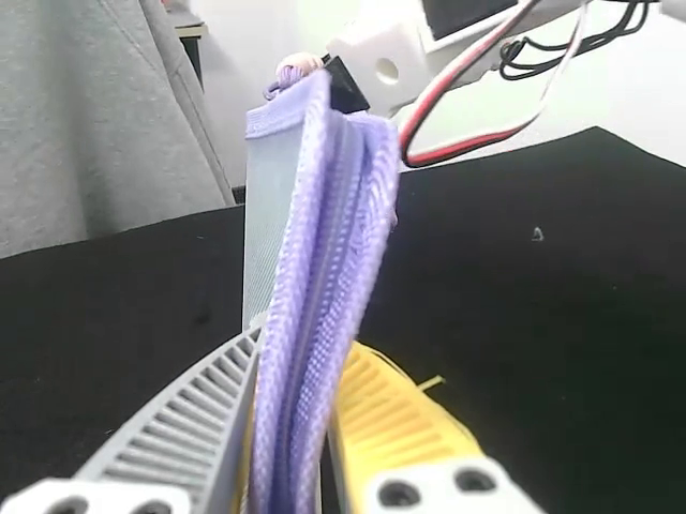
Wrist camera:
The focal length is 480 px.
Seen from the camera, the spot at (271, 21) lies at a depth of 1495 millimetres.
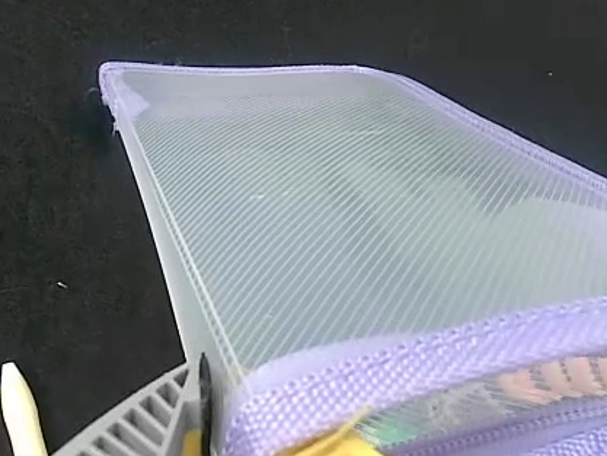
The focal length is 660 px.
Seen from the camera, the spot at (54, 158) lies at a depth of 304 millimetres.
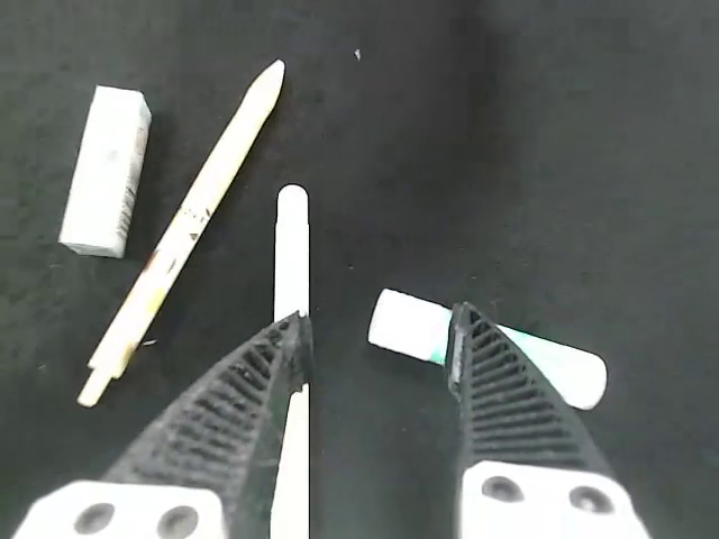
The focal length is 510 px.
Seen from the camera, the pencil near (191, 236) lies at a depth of 186 millimetres.
